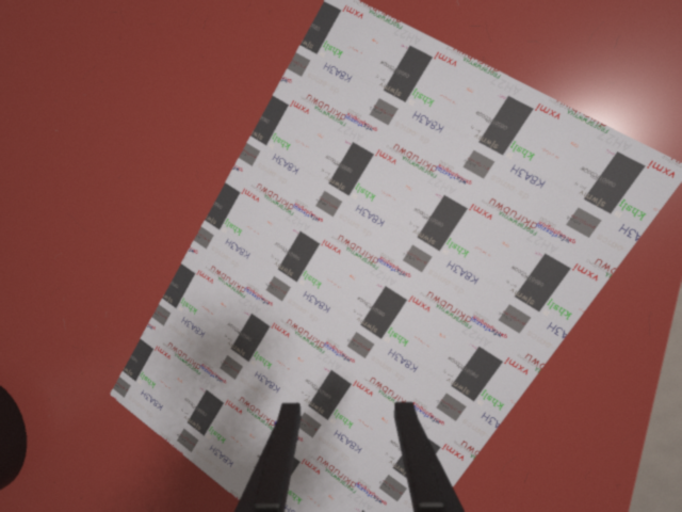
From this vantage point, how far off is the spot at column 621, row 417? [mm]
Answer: 165
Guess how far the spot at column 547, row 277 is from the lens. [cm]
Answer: 17
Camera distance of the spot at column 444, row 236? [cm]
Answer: 18
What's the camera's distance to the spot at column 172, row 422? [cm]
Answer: 22
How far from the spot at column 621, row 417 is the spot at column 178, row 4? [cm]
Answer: 35
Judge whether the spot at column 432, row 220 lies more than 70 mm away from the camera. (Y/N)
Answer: Y
